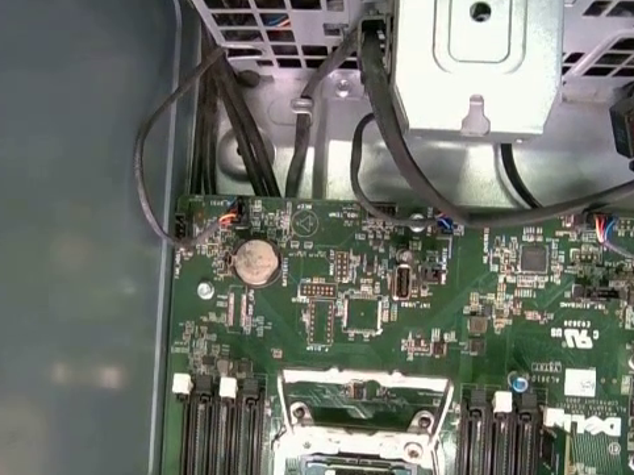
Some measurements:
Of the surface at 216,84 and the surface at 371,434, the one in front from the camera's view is the surface at 371,434.
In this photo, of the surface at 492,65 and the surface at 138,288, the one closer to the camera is the surface at 492,65.
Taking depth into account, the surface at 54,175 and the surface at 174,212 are 9.0 centimetres apart.
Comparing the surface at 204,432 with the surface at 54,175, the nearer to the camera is the surface at 54,175.
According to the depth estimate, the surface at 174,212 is 24.3 centimetres from the camera.
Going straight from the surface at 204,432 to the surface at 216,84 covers 16.3 centimetres.
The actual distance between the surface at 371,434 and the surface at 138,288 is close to 11.7 centimetres.
